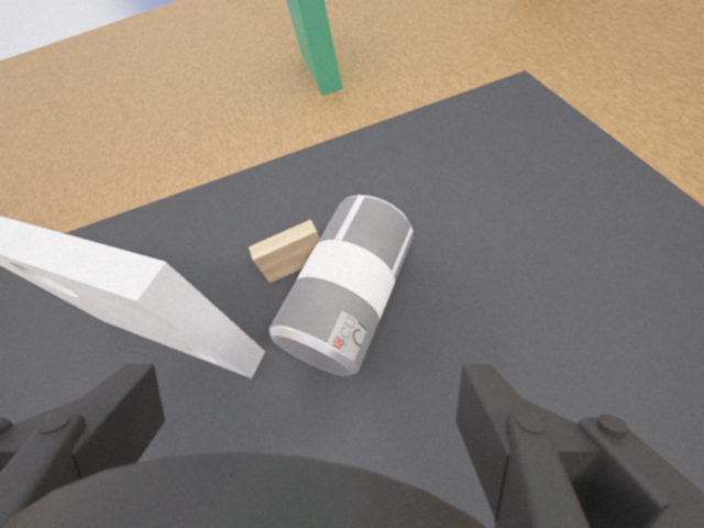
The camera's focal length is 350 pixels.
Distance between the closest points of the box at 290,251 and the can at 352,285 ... 0.3 inches
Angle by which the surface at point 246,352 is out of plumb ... 0°
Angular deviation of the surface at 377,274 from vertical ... 36°
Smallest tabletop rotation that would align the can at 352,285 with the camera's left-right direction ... 66°
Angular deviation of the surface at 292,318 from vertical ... 73°
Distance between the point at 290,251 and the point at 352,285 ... 3.5 inches
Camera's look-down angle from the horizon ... 55°
